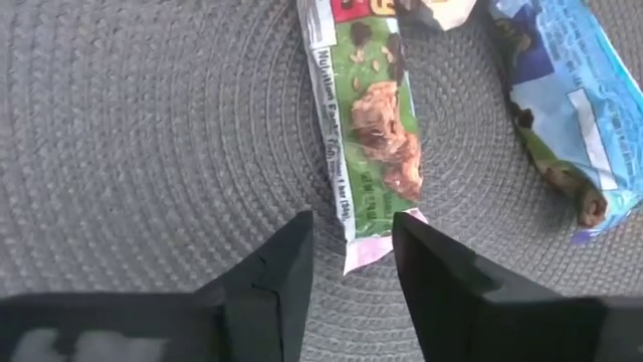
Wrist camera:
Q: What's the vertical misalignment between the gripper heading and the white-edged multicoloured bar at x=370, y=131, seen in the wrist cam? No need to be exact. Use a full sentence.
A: In the wrist view, the vertical jog that puts the tool tip in line with the white-edged multicoloured bar at x=370, y=131 is 33 mm up.
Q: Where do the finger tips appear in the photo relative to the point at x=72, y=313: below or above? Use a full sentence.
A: In the photo, the finger tips are above the point at x=72, y=313.
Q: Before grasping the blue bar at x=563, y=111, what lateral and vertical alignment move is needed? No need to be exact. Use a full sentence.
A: The end effector points straight at the blue bar at x=563, y=111 after shifting 86 mm to the right and 37 mm up.
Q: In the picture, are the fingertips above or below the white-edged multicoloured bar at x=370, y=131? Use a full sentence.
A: The fingertips appear below the white-edged multicoloured bar at x=370, y=131 in the picture.
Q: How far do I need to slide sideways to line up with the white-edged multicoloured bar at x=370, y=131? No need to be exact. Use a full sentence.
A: The lateral shift required before the jaws line up with the white-edged multicoloured bar at x=370, y=131 is 6 mm to the right.
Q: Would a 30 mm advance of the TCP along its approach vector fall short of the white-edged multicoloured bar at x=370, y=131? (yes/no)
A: No.
